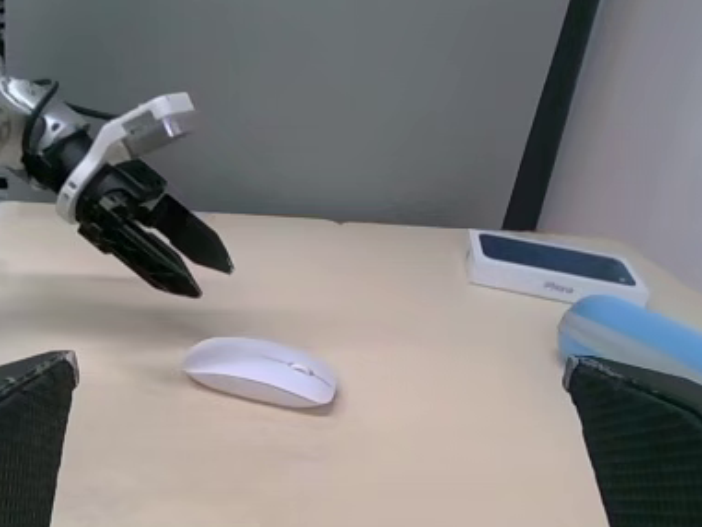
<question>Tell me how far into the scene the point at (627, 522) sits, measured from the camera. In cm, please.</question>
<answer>About 9.0 centimeters from the camera.</answer>
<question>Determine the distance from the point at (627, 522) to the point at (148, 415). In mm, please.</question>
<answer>Close to 394 millimeters.</answer>
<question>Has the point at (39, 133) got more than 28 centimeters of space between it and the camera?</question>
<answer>yep</answer>
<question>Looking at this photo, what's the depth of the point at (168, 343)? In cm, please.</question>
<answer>About 52.3 centimeters.</answer>
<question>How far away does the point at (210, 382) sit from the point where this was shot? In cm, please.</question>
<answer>I'd estimate 48.9 centimeters.</answer>
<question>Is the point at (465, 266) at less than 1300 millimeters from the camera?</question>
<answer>yep</answer>
